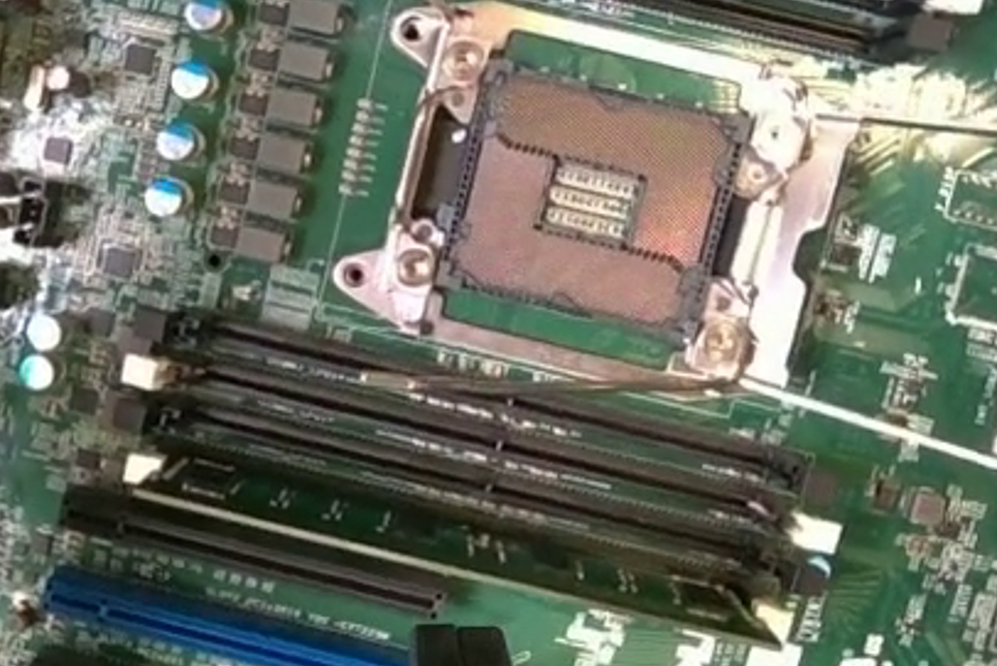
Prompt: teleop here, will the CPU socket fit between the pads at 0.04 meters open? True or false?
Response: False.

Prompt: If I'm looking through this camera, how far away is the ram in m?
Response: ~0.205 meters.

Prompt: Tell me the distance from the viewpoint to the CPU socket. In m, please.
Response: ~0.216 meters.

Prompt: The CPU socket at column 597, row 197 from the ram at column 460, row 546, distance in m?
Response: ~0.082 meters.

